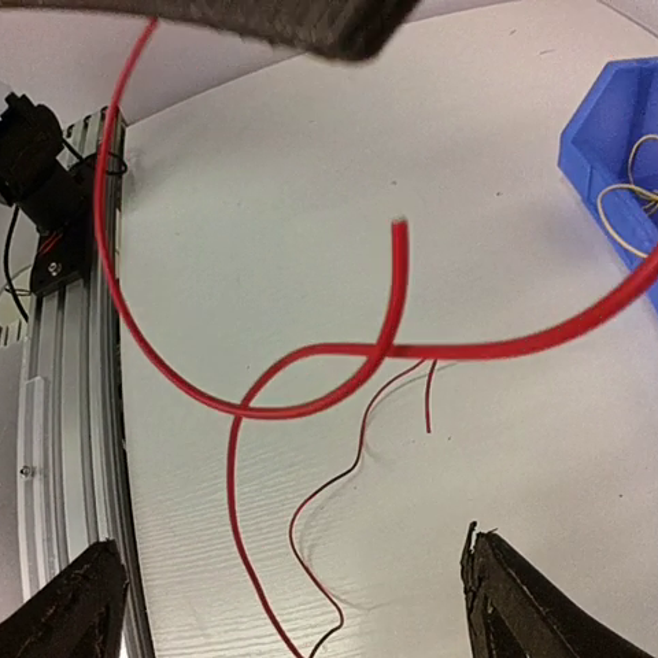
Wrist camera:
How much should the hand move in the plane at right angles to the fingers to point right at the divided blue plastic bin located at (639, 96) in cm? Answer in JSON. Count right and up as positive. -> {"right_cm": 24.9, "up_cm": 12.8}
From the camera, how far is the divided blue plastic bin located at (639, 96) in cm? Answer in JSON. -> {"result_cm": 24.6}
